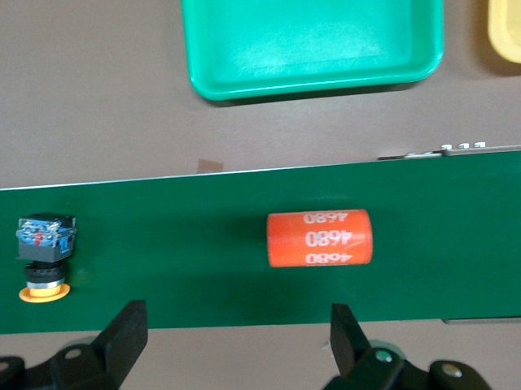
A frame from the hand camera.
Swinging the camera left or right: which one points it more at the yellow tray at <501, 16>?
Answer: right
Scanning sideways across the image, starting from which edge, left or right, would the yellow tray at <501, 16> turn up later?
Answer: left
